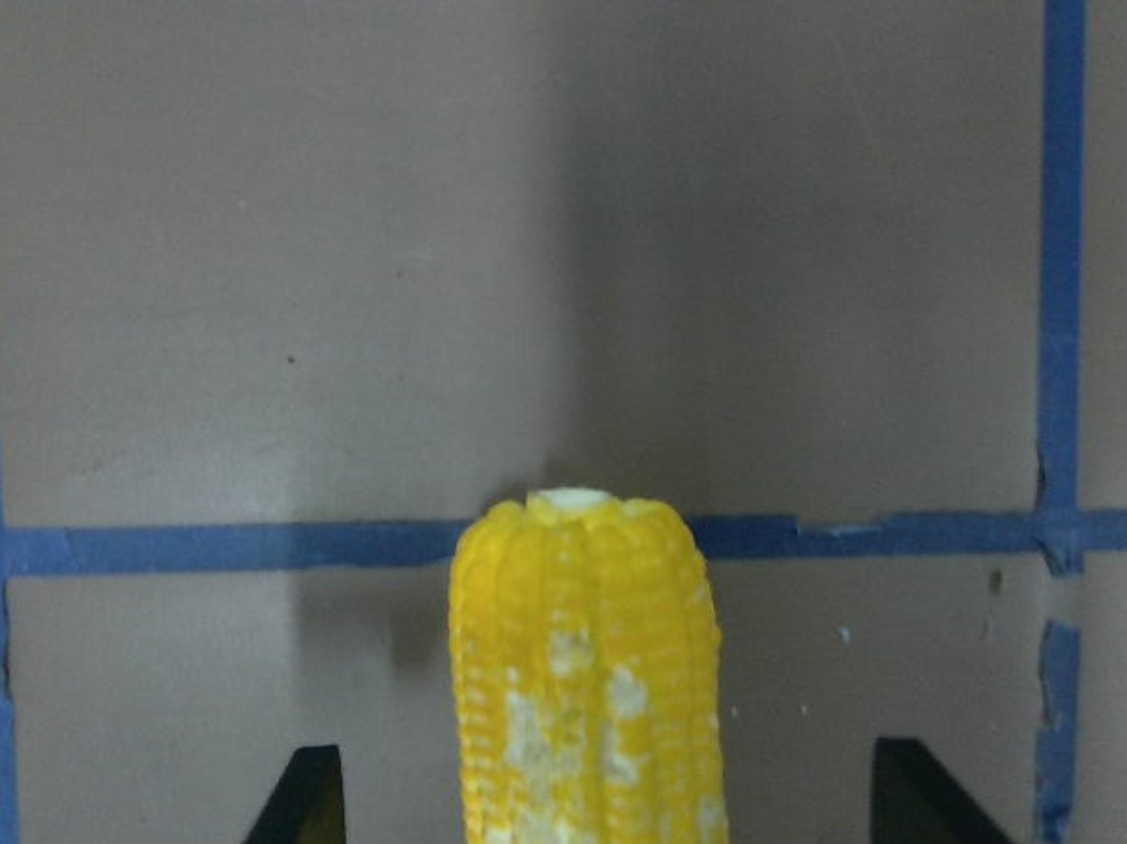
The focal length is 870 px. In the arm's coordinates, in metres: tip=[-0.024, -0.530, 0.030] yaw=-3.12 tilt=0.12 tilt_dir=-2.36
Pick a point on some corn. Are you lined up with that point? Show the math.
Corn: pixel (585, 635)
Going straight down, the gripper lands at: (600, 763)
Error right in the picture ~ -0.005 m
Error up in the picture ~ 0.028 m
Picture right, in the arm's axes = (cos(yaw), sin(yaw)) = (cos(-3.12), sin(-3.12)) = (-1.000, -0.022)
Picture up, in the arm's axes = (-sin(yaw), cos(yaw)) = (0.022, -1.000)
Move = error right * picture right + error up * picture up = -0.005 * (-1.000, -0.022) + 0.028 * (0.022, -1.000) = (0.006, -0.028) m
New position = tip + move = (-0.024, -0.530) + (0.006, -0.028) = (-0.018, -0.558) m
Length of the move = sqrt(0.006**2 + (-0.028)**2) = 0.029 m
Lined up (within 0.02 m)? 0.029 >= 0.02, so no
